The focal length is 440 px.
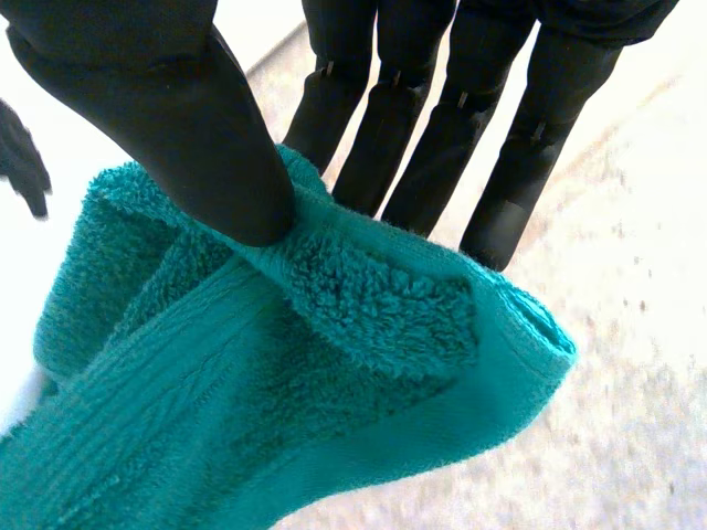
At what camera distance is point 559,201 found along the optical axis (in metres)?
0.591

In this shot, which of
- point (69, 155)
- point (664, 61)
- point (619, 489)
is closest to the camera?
point (619, 489)

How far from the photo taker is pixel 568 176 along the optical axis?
597 mm

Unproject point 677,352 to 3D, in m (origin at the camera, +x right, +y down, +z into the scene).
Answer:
(0.374, 0.104, 0.491)

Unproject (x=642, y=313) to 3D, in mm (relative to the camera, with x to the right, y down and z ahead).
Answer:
(351, 62, 517)

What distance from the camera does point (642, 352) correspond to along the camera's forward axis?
0.503 metres

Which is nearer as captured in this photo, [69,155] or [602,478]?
[602,478]

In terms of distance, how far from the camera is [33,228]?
64.3 cm

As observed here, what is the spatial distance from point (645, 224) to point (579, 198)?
0.277 ft

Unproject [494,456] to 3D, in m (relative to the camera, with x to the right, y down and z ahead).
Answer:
(0.173, 0.234, 0.518)

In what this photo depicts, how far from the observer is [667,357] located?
0.493 m

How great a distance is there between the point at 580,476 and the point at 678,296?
9.44 inches

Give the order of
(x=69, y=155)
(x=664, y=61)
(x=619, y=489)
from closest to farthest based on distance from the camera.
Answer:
1. (x=619, y=489)
2. (x=664, y=61)
3. (x=69, y=155)

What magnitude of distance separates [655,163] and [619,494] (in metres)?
0.406

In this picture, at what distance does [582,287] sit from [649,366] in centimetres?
11.3

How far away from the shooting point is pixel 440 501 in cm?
52.8

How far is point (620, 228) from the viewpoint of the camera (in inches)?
21.85

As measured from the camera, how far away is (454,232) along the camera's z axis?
0.631 meters

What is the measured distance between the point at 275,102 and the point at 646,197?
0.619 m

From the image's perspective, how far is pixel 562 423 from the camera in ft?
1.659

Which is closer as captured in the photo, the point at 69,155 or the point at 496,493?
the point at 496,493

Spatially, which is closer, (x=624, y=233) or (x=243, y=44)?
(x=624, y=233)

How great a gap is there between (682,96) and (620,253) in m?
0.235
